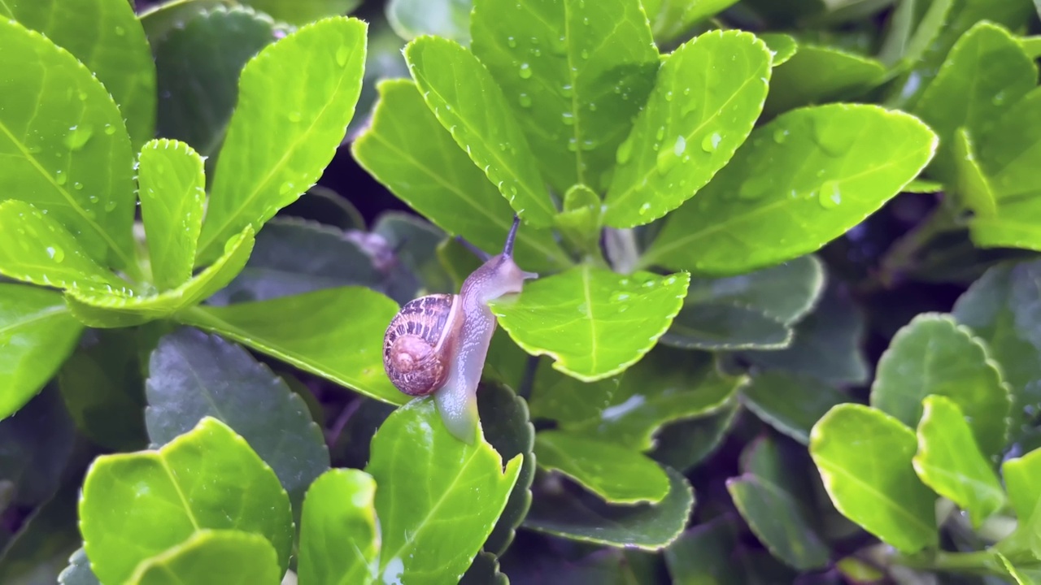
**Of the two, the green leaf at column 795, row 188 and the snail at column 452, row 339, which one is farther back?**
snail

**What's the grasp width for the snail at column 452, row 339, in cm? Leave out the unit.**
1.9

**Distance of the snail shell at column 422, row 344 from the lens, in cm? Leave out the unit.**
16.4

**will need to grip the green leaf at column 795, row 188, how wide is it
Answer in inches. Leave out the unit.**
0.9

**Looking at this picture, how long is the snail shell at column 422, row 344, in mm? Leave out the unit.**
19

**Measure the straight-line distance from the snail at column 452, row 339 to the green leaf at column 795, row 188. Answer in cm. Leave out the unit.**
7.0

